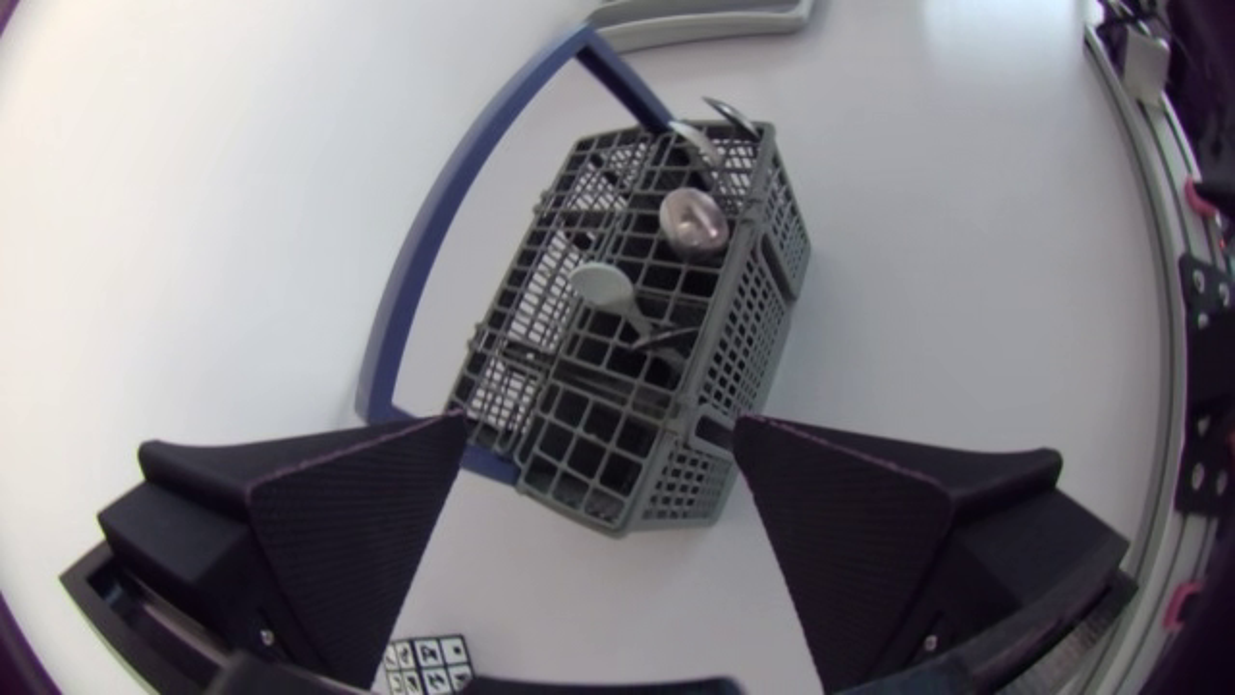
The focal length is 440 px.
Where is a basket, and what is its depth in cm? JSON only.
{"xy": [606, 417], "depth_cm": 19.4}
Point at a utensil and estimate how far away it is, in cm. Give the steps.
Pixel: (691, 222)
Edge pixels: (679, 188), (706, 256)
Size in pixels = √((706 − 679)² + (256 − 188)²) = 73 px
True size ≈ 3.3 cm
Depth = focal length × true size ÷ size in pixels = 440 × 3.3 ÷ 73 = 19.9 cm
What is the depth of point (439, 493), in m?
0.087
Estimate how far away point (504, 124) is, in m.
0.170
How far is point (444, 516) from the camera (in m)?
0.383
